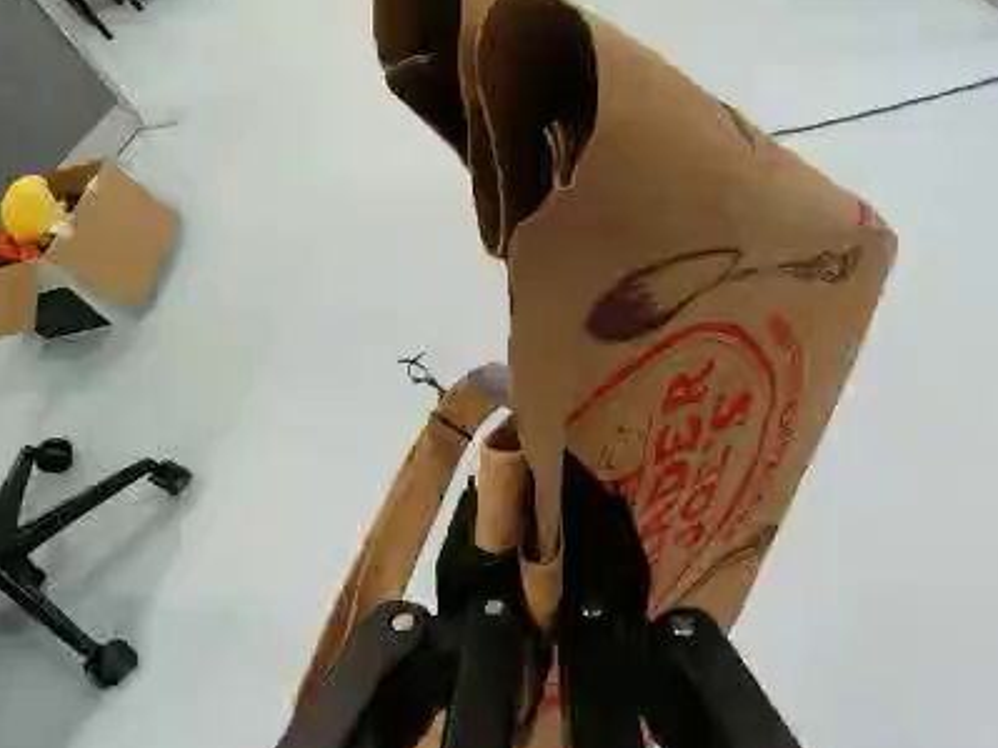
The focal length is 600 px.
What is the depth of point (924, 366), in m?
1.111
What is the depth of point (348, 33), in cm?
274.0
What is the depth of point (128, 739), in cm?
103.1
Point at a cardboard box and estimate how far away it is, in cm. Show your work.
Pixel: (113, 251)
Edge pixels: (2, 336), (144, 188)
Apparent span = sqrt((144 - 2)**2 + (336 - 188)**2) = 205 px
Physical span ~ 57.1 cm
Distance = focal length * physical span / apparent span = 600 * 57.1 / 205 = 167.1 cm
